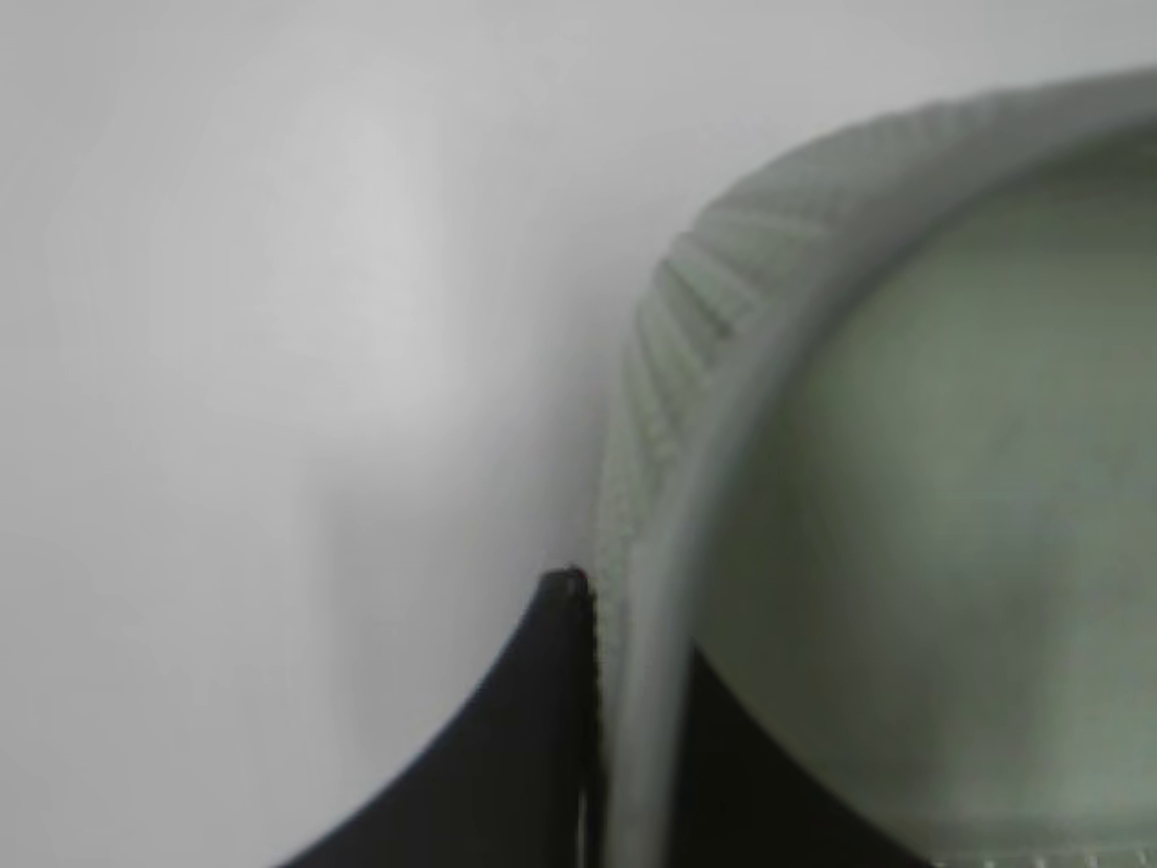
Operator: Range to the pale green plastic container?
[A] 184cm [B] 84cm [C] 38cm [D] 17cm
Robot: D
